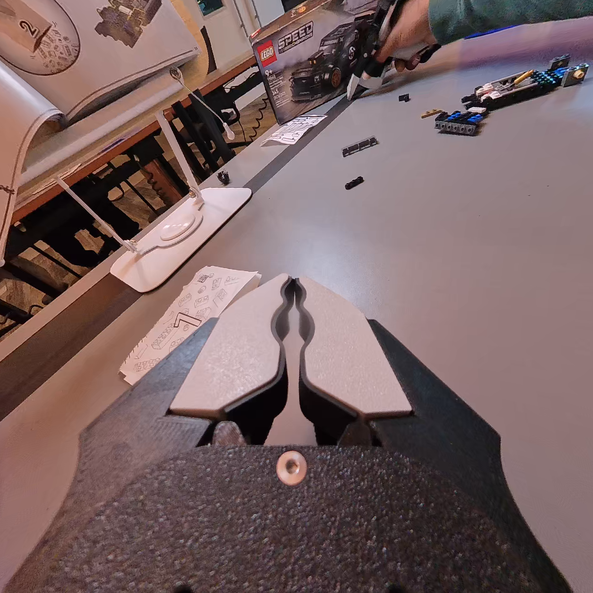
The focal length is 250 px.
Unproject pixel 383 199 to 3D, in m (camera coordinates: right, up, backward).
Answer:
(0.093, 0.103, -0.267)

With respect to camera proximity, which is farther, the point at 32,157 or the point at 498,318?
the point at 32,157

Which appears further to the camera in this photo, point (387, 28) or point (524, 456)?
point (387, 28)

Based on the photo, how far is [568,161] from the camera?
0.21 meters

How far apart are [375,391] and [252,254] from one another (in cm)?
24.6

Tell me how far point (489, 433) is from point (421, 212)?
187 mm

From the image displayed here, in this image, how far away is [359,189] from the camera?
29.5 cm

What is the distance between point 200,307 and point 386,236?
0.19m

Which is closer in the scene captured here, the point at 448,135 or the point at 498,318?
the point at 498,318

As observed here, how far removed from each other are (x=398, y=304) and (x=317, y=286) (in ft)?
0.31

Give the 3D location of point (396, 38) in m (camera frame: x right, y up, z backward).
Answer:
(0.161, 0.415, -0.399)

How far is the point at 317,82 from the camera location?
52.1 cm

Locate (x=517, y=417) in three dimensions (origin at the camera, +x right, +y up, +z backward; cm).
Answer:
(10.9, -5.9, -12.2)

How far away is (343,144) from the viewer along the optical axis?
0.39 metres

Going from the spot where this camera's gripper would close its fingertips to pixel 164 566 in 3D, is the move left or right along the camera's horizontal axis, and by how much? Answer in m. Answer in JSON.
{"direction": "left", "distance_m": 0.019}

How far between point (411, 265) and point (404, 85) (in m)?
0.45

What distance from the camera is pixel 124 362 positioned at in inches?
9.57

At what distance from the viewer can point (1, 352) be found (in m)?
0.36

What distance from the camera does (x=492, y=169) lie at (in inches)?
9.27

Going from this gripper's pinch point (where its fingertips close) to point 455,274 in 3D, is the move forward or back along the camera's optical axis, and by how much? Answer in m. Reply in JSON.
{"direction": "forward", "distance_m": 0.038}

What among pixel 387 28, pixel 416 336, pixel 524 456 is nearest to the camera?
pixel 524 456

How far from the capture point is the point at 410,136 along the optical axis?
0.33m

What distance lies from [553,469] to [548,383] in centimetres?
3.9

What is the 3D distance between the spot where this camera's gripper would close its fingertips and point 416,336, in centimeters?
9.0

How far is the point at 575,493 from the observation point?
101 millimetres

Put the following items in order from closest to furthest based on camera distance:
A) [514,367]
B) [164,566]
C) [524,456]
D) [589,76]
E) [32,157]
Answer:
[164,566], [524,456], [514,367], [32,157], [589,76]

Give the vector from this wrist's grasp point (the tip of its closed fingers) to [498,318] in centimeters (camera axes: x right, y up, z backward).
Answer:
(12.5, -2.3, -1.0)
